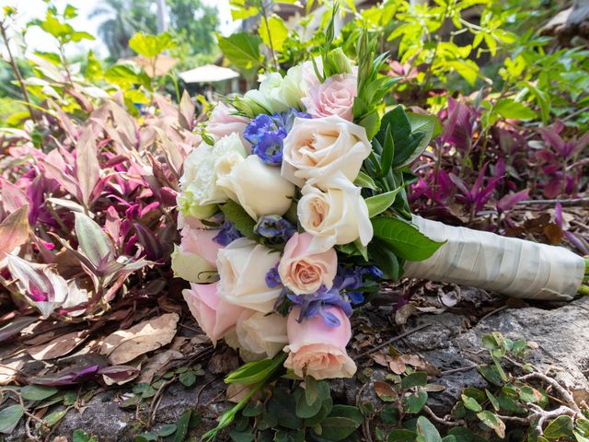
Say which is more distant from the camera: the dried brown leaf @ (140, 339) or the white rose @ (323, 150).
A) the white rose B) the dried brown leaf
B

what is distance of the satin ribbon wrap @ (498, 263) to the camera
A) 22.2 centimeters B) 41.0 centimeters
B

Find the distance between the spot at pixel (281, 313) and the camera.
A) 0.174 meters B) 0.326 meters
B

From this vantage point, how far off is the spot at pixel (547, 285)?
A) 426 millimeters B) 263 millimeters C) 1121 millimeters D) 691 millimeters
A

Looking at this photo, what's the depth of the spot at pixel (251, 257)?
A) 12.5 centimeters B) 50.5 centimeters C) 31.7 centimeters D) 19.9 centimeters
C

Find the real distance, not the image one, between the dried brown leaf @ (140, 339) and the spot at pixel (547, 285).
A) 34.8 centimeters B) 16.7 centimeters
A

